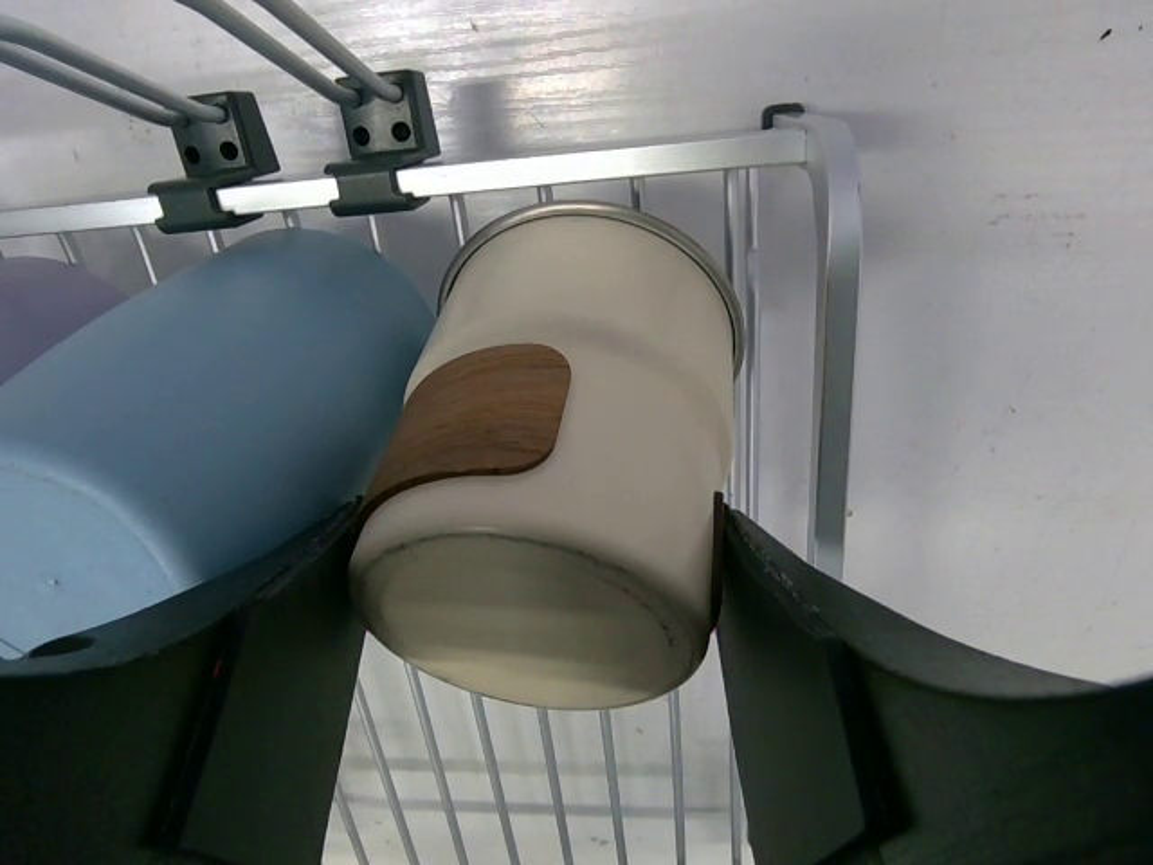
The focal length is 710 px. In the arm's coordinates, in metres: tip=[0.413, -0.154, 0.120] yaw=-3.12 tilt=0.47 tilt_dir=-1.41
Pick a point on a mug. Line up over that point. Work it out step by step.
Mug: pixel (534, 554)
Spot straight below the gripper: (545, 520)
Gap right in the picture: about 0.003 m
Gap up in the picture: about 0.018 m (as if seen from straight overhead; perspective puts the point's pixel below the landing spot)
Picture right, in the arm's axes = (cos(yaw), sin(yaw)) = (cos(-3.12), sin(-3.12)) = (-1.000, -0.022)
Picture up, in the arm's axes = (-sin(yaw), cos(yaw)) = (0.022, -1.000)
Move = gap right * picture right + gap up * picture up = 0.003 * (-1.000, -0.022) + 0.018 * (0.022, -1.000) = (-0.003, -0.018) m
Target = tip + move = (0.413, -0.154) + (-0.003, -0.018) = (0.410, -0.172) m
Distance to move = sqrt((-0.003)^2 + (-0.018)^2) = 0.018 m
Lined up already (within 0.02 m)? 0.018 < 0.02, so yes
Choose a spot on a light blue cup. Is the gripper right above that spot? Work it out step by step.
Light blue cup: pixel (186, 433)
Spot straight below the gripper: (545, 520)
Gap right in the picture: about -0.058 m
Gap up in the picture: about 0.028 m
Picture right, in the arm's axes = (cos(yaw), sin(yaw)) = (cos(-3.12), sin(-3.12)) = (-1.000, -0.022)
Picture up, in the arm's axes = (-sin(yaw), cos(yaw)) = (0.022, -1.000)
Move = gap right * picture right + gap up * picture up = -0.058 * (-1.000, -0.022) + 0.028 * (0.022, -1.000) = (0.059, -0.027) m
Target = tip + move = (0.413, -0.154) + (0.059, -0.027) = (0.472, -0.181) m
Distance to move = sqrt(0.059^2 + (-0.027)^2) = 0.065 m
Lined up (within 0.02 m)? 0.065 >= 0.02, so no
